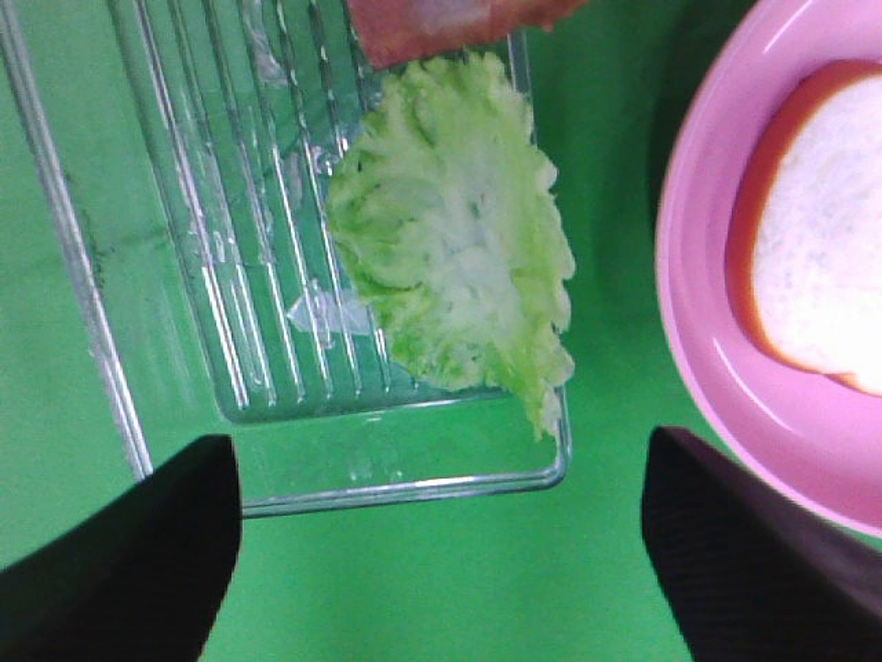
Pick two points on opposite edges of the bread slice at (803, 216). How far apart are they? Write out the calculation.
True size ≈ 8.5 cm
Opposite edges: (803, 82), (803, 368)
Size in the image = 368 - 82 = 286 px
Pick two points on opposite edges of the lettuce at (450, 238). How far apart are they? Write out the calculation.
True size ≈ 10.9 cm
Opposite edges: (415, 62), (479, 384)
Size in the image = √((479 - 415)² + (384 - 62)²) = 328 px
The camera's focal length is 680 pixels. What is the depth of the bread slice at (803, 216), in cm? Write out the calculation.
Depth = focal length · true size / size in the image = 680 · 8.5 / 286 = 20.2 cm
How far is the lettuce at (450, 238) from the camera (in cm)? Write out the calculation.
Depth = focal length · true size / size in the image = 680 · 10.9 / 328 = 22.6 cm
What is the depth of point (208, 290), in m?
0.241
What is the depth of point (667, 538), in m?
0.110
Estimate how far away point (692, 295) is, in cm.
21.2
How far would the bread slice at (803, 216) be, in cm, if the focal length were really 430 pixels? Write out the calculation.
Depth = focal length · true size / size in the image = 430 · 8.5 / 286 = 12.8 cm
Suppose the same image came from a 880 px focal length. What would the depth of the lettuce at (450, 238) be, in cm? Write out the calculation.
Depth = focal length · true size / size in the image = 880 · 10.9 / 328 = 29.2 cm
